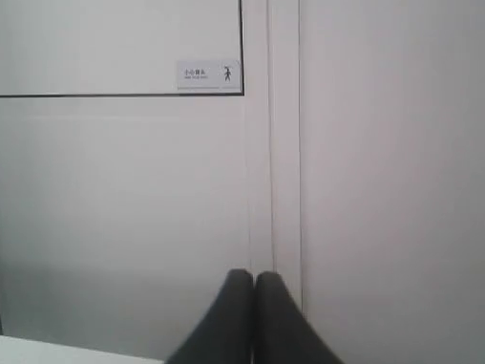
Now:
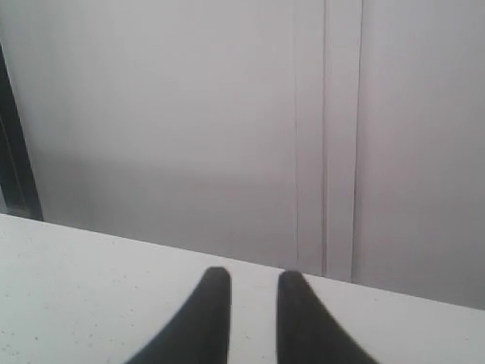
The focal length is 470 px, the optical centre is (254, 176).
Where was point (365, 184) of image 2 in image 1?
[309, 290]
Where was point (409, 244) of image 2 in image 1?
[348, 341]
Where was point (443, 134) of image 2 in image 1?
[368, 249]
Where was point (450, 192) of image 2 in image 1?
[377, 296]
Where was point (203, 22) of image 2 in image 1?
[171, 155]
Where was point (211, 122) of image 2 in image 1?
[175, 237]
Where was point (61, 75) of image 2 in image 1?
[35, 194]
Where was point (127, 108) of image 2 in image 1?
[97, 224]
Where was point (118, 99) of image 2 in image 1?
[90, 216]
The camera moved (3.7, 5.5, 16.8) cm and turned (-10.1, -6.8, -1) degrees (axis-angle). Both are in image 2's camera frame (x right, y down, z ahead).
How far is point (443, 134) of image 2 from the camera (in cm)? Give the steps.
Same point in image 1: (368, 249)
Lens distortion: small
Without the rotation = (368, 249) rotated by (10.1, 6.8, 1) degrees = (427, 169)
Shift in y = 169 - 134 = 35 px
Pixels from centre = 169 - 176 = -7 px
Depth = (focal length * move down - pixels from centre * move ahead) / shift = (470 * 5.5 - (-7) * 16.8) / 35 = (2585 - (-117.6)) / 35 = 2702.6 / 35 = 77.2 cm
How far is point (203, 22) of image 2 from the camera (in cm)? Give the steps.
Same point in image 1: (171, 155)
Lens distortion: small
Without the rotation = (171, 155) rotated by (10.1, 6.8, 1) degrees = (228, 70)
Shift in y = 70 - 22 = 48 px
Pixels from centre = 70 - 176 = -106 px
Depth = (focal length * move down - pixels from centre * move ahead) / shift = (470 * 5.5 - (-106) * 16.8) / 48 = (2585 - (-1780.8)) / 48 = 4365.8 / 48 = 91.0 cm
